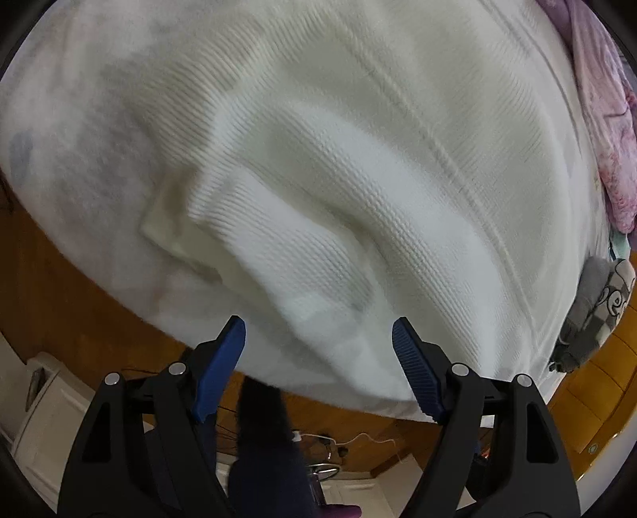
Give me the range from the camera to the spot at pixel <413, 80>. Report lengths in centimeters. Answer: 12.8 centimeters.
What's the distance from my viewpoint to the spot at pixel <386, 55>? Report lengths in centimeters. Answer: 11.3 centimeters.
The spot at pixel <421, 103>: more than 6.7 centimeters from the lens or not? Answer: Yes.
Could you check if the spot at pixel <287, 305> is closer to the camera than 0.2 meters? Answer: Yes.
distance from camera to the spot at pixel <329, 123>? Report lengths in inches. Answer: 4.5 inches.
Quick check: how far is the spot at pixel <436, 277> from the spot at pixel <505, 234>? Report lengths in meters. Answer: 0.117 meters.
